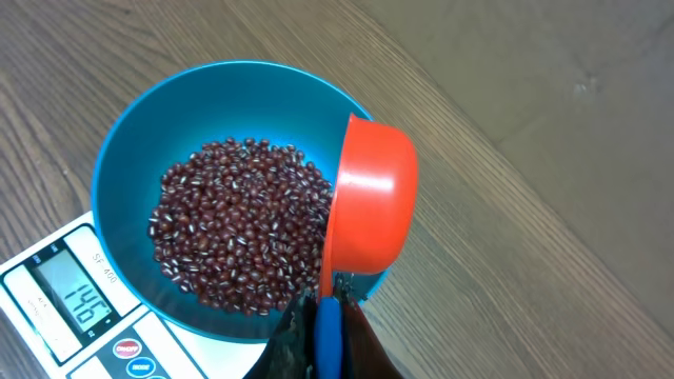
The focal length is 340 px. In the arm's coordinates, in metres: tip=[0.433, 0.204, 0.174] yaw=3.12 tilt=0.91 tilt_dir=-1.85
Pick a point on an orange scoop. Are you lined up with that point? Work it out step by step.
Orange scoop: pixel (371, 195)
Going straight down, the gripper lands at: (272, 329)
Error right in the picture ≈ 0.011 m
Error up in the picture ≈ 0.036 m
Picture right, in the arm's axes = (cos(yaw), sin(yaw)) = (cos(3.12), sin(3.12)) = (-1.000, 0.022)
Picture up, in the arm's axes = (-sin(yaw), cos(yaw)) = (-0.022, -1.000)
Move = error right · picture right + error up · picture up = 0.011 · (-1.000, 0.022) + 0.036 · (-0.022, -1.000) = (-0.012, -0.036) m
New position = tip + move = (0.433, 0.204) + (-0.012, -0.036) = (0.421, 0.168) m
Length of the move = √((-0.012)² + (-0.036)²) = 0.038 m
Lined up (within 0.02 m)? 0.038 ≥ 0.02, so no
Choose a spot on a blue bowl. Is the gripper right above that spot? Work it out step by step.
Blue bowl: pixel (120, 147)
Going straight down, the gripper lands at: (272, 329)
Error right in the picture ≈ -0.093 m
Error up in the picture ≈ 0.088 m
Picture right, in the arm's axes = (cos(yaw), sin(yaw)) = (cos(3.12), sin(3.12)) = (-1.000, 0.022)
Picture up, in the arm's axes = (-sin(yaw), cos(yaw)) = (-0.022, -1.000)
Move = error right · picture right + error up · picture up = -0.093 · (-1.000, 0.022) + 0.088 · (-0.022, -1.000) = (0.091, -0.090) m
New position = tip + move = (0.433, 0.204) + (0.091, -0.090) = (0.524, 0.114) m
Length of the move = √(0.091² + (-0.090)²) = 0.128 m
Lined up (within 0.02 m)? 0.128 ≥ 0.02, so no
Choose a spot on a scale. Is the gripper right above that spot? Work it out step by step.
Scale: pixel (63, 305)
Going straight down, the gripper lands at: (272, 329)
Error right in the picture ≈ -0.122 m
Error up in the picture ≈ 0.013 m
Picture right, in the arm's axes = (cos(yaw), sin(yaw)) = (cos(3.12), sin(3.12)) = (-1.000, 0.022)
Picture up, in the arm's axes = (-sin(yaw), cos(yaw)) = (-0.022, -1.000)
Move = error right · picture right + error up · picture up = -0.122 · (-1.000, 0.022) + 0.013 · (-0.022, -1.000) = (0.122, -0.016) m
New position = tip + move = (0.433, 0.204) + (0.122, -0.016) = (0.555, 0.188) m
Length of the move = √(0.122² + (-0.016)²) = 0.123 m
Lined up (within 0.02 m)? 0.123 ≥ 0.02, so no
